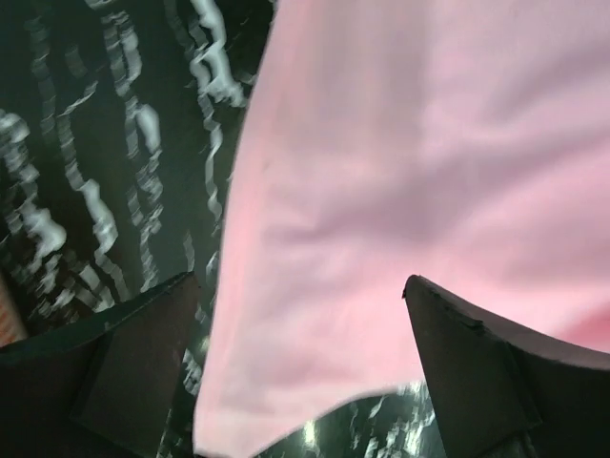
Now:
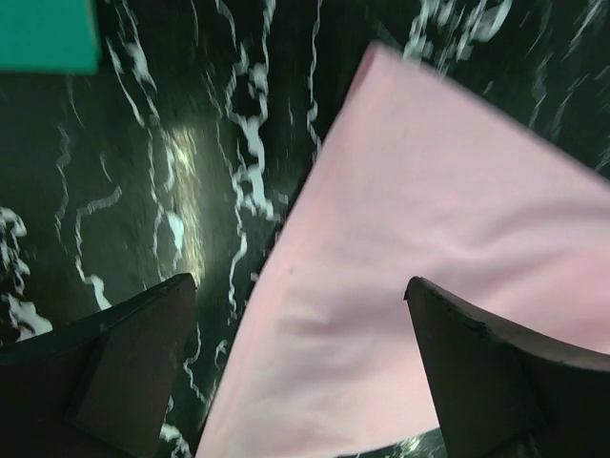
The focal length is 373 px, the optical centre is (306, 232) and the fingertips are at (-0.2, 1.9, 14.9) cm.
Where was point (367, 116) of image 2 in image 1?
out of view
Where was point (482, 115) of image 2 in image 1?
out of view
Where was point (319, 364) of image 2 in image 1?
[310, 278]
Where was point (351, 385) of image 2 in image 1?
[346, 304]
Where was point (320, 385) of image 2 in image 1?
[314, 305]
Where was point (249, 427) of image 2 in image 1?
[250, 355]
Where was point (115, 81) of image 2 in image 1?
out of view
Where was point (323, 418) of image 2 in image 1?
[321, 346]
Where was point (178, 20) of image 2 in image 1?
out of view
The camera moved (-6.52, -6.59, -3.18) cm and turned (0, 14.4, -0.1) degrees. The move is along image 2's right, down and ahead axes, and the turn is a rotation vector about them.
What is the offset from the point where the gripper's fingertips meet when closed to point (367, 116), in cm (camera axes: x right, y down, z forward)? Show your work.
Match in image 1: out of view, so can't triangulate
Depth by eye ≈ 22.3 cm
Right of the camera = (x − centre x) × depth / focal length = (367 − 306) × 22.3 / 373 = 3.6 cm
Down from the camera = (y − centre y) × depth / focal length = (116 − 232) × 22.3 / 373 = -6.9 cm
Offset = (right, down, depth) − fingertips = (3.6, -6.9, 22.3) − (-0.2, 1.9, 14.9) = (3.8, -8.8, 7.4) cm
Between the fingers? no
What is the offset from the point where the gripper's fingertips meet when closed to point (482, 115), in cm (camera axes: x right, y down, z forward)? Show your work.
Match in image 1: out of view, so can't triangulate
Depth by eye ≈ 22.8 cm
Right of the camera = (x − centre x) × depth / focal length = (482 − 306) × 22.8 / 373 = 10.8 cm
Down from the camera = (y − centre y) × depth / focal length = (115 − 232) × 22.8 / 373 = -7.2 cm
Offset = (right, down, depth) − fingertips = (10.8, -7.2, 22.8) − (-0.2, 1.9, 14.9) = (11.0, -9.1, 7.9) cm
Between the fingers? no
